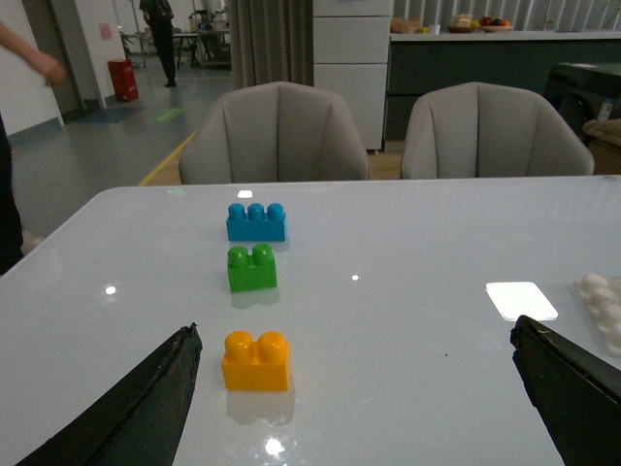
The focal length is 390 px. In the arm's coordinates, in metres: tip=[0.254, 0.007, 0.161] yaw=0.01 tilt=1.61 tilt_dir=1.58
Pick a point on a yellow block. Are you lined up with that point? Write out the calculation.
Yellow block: pixel (257, 360)
Going straight down, the gripper lands: below the image
Offset right in the image ≈ -0.052 m
Offset up in the image ≈ 0.192 m
Image right, in the arm's axes = (cos(yaw), sin(yaw)) = (cos(0.01), sin(0.01)) = (1.000, 0.010)
Image up, in the arm's axes = (-sin(yaw), cos(yaw)) = (-0.010, 1.000)
Move = offset right · image right + offset up · image up = -0.052 · (1.000, 0.010) + 0.192 · (-0.010, 1.000) = (-0.054, 0.191) m
New position = tip + move = (0.254, 0.007) + (-0.054, 0.191) = (0.200, 0.198) m
Length of the move = √((-0.054)² + 0.191²) = 0.198 m
Lined up (within 0.02 m)? 0.198 ≥ 0.02, so no
